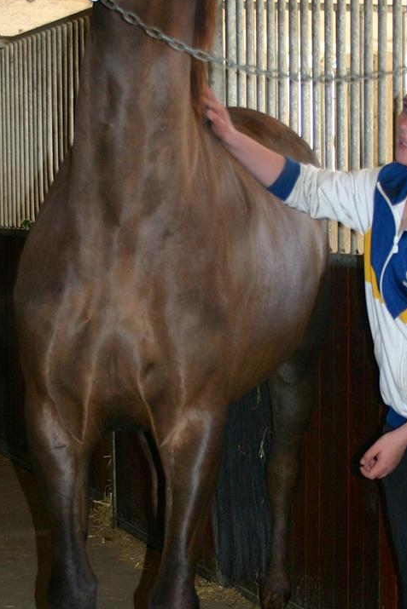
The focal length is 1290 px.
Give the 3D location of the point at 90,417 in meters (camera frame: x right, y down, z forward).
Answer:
(-0.24, 0.24, 2.72)

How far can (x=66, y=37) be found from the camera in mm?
5727

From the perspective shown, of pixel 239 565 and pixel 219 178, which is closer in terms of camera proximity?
pixel 219 178

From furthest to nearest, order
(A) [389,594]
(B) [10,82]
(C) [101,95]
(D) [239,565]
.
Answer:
(B) [10,82] → (D) [239,565] → (A) [389,594] → (C) [101,95]

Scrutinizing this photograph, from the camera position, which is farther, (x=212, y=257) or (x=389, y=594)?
(x=389, y=594)

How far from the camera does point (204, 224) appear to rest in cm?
275

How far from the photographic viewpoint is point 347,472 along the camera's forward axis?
3724 millimetres

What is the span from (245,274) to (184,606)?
793 millimetres

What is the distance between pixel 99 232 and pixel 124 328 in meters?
0.21

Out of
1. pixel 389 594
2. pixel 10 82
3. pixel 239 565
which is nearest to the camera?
pixel 389 594

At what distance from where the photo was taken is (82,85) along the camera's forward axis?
2.70m

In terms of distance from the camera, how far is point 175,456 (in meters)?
2.68

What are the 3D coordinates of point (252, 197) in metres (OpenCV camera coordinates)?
(0.12, -0.27, 3.31)

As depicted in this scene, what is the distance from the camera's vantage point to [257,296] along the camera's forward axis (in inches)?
127

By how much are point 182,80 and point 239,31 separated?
1658 millimetres

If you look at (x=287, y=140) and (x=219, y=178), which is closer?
(x=219, y=178)

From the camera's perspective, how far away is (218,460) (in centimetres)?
276

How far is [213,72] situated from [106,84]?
1.86 meters

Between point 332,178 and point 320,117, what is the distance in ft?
2.72

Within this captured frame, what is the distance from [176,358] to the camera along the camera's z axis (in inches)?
105

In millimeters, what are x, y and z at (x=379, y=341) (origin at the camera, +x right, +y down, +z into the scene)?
(386, 82, 2824)

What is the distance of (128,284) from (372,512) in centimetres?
127

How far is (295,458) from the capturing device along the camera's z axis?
12.9 feet
